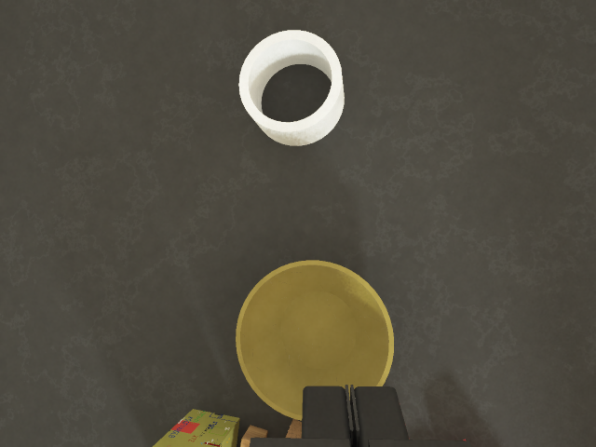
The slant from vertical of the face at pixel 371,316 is 33°.
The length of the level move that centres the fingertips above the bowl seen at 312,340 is 4.6 centimeters.
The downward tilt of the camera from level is 80°.
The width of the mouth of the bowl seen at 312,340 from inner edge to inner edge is 12.7 centimeters.
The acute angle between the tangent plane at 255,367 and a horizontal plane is 68°.
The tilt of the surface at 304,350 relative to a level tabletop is 0°.
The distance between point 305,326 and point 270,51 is 26.1 centimeters.
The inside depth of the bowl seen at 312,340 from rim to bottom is 4.6 centimeters.
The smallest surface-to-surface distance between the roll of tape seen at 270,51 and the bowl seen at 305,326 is 11.4 centimeters.
